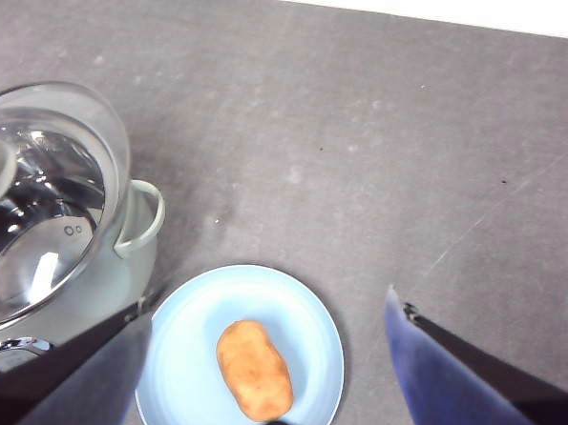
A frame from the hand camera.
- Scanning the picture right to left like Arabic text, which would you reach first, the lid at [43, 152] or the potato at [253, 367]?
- The potato.
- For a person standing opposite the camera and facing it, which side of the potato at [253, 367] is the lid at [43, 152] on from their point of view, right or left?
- Right.
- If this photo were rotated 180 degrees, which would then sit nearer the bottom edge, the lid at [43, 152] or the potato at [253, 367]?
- The lid.
